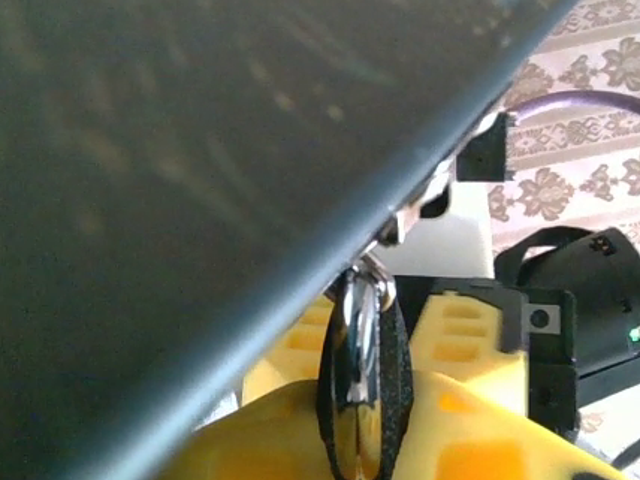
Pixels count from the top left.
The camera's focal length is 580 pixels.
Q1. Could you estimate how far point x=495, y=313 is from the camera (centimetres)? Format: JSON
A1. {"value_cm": 15.2}

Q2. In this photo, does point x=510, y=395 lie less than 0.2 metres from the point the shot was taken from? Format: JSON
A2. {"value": true}

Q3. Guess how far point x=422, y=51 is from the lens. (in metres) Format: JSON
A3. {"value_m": 0.070}

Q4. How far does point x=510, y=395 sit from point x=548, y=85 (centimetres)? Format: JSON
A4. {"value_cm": 68.1}

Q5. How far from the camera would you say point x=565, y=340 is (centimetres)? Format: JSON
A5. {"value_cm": 18.5}

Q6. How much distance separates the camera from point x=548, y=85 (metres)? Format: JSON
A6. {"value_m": 0.712}

